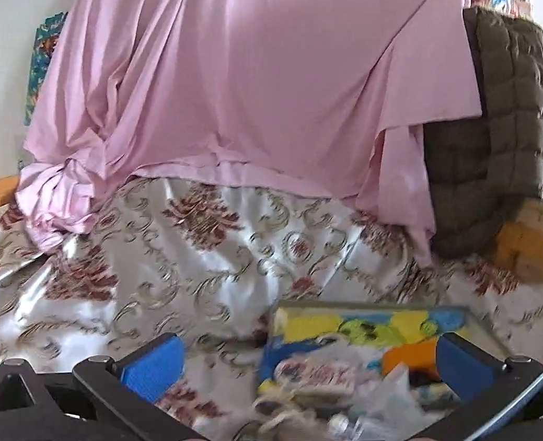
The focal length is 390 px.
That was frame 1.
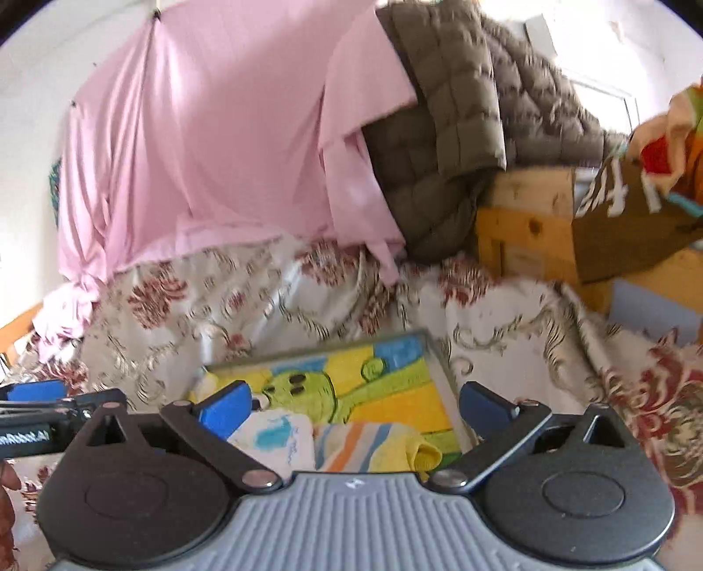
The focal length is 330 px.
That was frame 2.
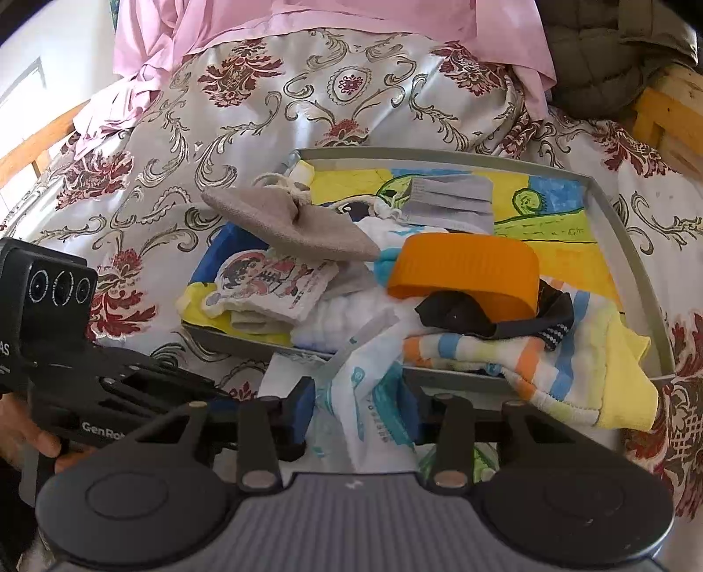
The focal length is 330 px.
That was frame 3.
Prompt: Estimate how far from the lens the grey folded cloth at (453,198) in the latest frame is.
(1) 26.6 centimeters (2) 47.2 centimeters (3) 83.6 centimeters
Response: (1) 26.6 centimeters

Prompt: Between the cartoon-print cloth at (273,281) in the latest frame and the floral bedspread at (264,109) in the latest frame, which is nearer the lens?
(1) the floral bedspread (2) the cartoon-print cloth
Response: (2) the cartoon-print cloth

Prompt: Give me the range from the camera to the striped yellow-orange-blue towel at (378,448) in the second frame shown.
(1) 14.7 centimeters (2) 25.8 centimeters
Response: (2) 25.8 centimeters

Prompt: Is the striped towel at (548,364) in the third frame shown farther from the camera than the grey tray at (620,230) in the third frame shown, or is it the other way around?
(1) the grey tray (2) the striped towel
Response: (1) the grey tray

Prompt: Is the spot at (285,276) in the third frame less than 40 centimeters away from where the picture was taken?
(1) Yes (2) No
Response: (1) Yes

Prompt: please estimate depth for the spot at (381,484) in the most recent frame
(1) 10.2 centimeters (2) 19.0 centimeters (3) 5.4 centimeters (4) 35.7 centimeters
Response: (3) 5.4 centimeters

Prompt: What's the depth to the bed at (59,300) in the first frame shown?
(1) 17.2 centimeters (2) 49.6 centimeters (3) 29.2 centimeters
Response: (2) 49.6 centimeters

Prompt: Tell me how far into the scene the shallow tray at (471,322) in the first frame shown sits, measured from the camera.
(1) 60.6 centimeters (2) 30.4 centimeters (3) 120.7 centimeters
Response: (1) 60.6 centimeters

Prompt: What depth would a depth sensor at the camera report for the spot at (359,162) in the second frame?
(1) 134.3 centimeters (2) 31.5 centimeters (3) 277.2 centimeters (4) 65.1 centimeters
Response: (4) 65.1 centimeters

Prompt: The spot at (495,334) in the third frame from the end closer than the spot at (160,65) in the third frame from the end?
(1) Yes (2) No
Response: (1) Yes

